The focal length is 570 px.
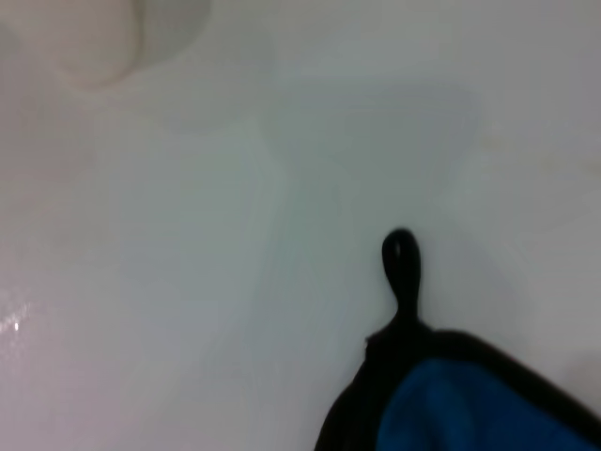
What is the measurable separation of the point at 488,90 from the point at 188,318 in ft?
0.573

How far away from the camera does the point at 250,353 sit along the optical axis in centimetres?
23.6

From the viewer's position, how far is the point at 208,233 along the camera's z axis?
10.25 inches

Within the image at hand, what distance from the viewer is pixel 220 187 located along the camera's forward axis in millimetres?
269

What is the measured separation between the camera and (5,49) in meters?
0.314

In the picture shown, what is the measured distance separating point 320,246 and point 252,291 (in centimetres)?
3.6

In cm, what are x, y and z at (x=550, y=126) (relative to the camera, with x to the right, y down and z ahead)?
(11.0, -4.5, 26.0)

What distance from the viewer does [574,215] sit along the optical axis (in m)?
0.240

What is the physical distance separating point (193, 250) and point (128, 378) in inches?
2.38

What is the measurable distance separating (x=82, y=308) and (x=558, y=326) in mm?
199

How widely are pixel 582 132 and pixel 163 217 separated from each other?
194 millimetres

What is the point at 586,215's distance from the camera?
0.239 meters

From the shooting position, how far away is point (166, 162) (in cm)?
27.8

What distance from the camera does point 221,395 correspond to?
0.756 feet

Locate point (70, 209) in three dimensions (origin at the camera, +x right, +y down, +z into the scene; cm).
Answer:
(-11.2, -0.8, 27.3)

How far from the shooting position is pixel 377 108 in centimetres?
27.6

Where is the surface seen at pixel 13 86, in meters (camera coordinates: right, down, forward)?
(-0.155, -0.074, 0.304)

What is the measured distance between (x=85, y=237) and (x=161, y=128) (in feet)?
0.213
